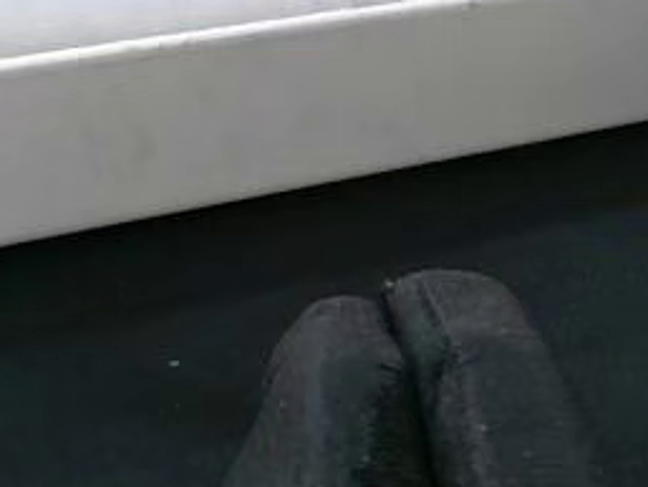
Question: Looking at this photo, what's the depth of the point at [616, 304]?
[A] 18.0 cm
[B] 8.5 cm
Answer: [A] 18.0 cm

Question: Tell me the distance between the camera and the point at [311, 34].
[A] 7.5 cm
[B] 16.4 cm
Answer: [B] 16.4 cm

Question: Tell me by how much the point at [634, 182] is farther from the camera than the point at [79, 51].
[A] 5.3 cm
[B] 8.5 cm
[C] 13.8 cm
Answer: [A] 5.3 cm

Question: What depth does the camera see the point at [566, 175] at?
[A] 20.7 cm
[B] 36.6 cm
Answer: [A] 20.7 cm

